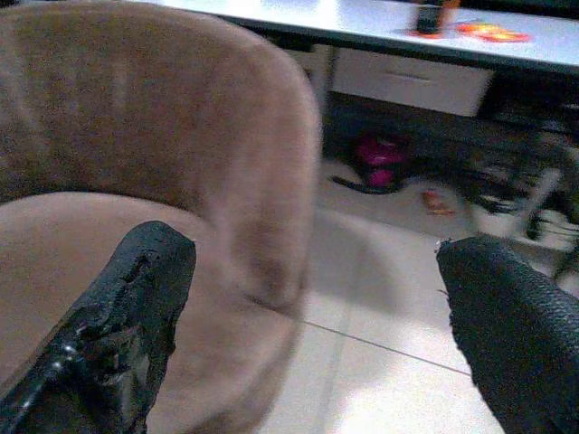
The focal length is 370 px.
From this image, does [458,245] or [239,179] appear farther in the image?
[239,179]

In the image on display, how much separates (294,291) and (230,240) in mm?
133

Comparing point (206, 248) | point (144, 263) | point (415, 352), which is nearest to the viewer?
point (144, 263)

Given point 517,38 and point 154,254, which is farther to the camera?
point 517,38

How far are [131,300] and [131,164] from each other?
79.4 centimetres

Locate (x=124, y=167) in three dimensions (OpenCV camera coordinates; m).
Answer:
(-0.353, -0.099, 0.793)

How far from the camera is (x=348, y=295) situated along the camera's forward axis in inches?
42.93

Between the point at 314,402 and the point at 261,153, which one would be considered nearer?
the point at 261,153

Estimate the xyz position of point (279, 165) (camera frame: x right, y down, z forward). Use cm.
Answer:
(-1.4, -6.9, 53.5)

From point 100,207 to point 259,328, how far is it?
0.443m

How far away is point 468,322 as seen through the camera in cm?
8.9

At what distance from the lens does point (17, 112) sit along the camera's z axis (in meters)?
0.732

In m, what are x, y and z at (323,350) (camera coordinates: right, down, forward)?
(0.088, 0.349, 0.942)

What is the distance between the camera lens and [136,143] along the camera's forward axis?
766mm

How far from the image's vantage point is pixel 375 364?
0.918m

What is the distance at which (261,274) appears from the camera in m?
0.565

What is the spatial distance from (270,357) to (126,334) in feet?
1.744

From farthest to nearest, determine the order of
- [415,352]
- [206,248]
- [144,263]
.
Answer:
[415,352] > [206,248] > [144,263]

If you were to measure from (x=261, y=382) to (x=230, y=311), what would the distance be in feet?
0.379

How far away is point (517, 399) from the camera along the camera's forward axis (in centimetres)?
7.1

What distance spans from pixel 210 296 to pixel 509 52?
704mm

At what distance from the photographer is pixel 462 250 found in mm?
92

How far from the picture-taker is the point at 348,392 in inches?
33.76
